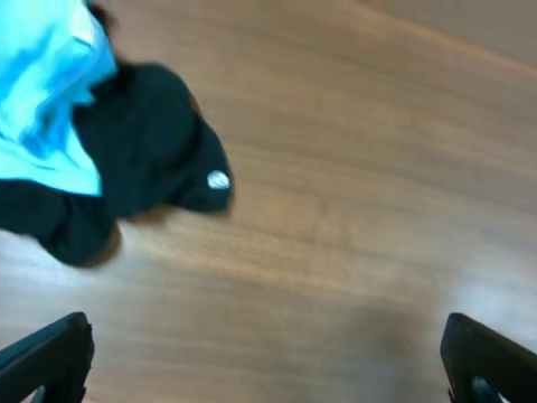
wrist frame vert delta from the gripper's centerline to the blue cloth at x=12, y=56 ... 5.1 cm up
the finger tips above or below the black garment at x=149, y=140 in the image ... below
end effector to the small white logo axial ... 26.7 cm
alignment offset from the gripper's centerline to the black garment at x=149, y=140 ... 11.4 cm left and 2.6 cm down
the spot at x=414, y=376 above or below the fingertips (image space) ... below
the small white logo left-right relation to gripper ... left
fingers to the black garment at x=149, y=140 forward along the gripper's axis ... 26.1 cm
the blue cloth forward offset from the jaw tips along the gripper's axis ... 23.2 cm
